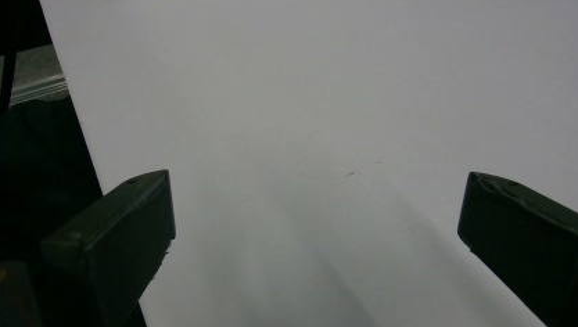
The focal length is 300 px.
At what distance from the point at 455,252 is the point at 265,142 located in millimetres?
120

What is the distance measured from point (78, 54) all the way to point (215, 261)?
21.3 cm

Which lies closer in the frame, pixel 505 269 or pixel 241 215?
pixel 505 269

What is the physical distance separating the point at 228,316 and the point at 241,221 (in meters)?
0.045

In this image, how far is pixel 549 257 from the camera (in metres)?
0.068

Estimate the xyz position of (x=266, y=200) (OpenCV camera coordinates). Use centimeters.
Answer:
(-1.2, 2.0, 16.4)

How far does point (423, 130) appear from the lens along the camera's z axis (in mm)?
197

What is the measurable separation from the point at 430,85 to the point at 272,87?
11.9cm

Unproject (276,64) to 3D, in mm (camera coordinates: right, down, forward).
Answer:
(-10, -78, 237)

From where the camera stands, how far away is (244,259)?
145mm

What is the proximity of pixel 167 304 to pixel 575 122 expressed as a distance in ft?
0.913

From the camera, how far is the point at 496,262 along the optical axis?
8.2 centimetres

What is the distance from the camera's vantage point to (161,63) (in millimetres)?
236

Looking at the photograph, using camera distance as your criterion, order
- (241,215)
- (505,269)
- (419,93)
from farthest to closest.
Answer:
(419,93) → (241,215) → (505,269)

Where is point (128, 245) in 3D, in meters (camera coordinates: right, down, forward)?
(-0.036, 0.019, 0.068)

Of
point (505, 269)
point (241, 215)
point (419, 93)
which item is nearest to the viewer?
point (505, 269)

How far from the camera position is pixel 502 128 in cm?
20.1

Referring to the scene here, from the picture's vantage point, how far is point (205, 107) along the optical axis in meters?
0.206

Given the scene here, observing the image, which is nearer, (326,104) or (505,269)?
(505,269)

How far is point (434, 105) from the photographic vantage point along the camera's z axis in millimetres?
213

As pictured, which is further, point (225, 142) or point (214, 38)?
point (214, 38)

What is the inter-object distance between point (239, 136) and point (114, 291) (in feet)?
0.446

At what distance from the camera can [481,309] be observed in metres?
0.133
